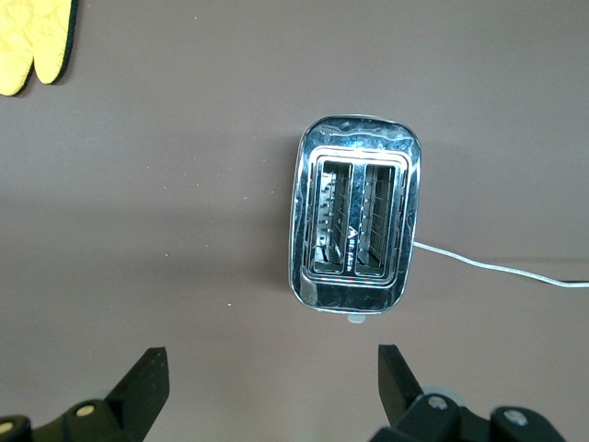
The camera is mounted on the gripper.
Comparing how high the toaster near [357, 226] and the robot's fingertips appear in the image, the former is higher.
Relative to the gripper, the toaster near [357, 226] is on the right.
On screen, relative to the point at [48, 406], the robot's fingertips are higher.
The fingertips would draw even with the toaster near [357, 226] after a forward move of 0.277m.
